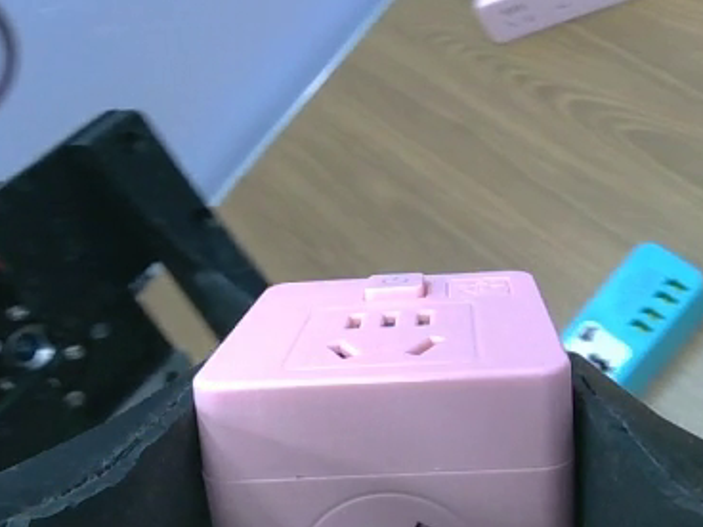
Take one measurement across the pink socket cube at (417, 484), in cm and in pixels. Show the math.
Actual size ≈ 5.5 cm
Edge pixels: (207, 490), (572, 481)
Size in the image = √((572 − 207)² + (490 − 481)²) = 365 px
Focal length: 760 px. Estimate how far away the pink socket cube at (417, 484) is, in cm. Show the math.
Distance = focal length × actual size / size in the image = 760 × 5.5 / 365 = 11.5 cm
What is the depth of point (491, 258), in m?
0.55
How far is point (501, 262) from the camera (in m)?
0.54
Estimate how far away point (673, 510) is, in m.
0.07
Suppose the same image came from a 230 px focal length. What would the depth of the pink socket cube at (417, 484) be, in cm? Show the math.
Distance = focal length × actual size / size in the image = 230 × 5.5 / 365 = 3.5 cm
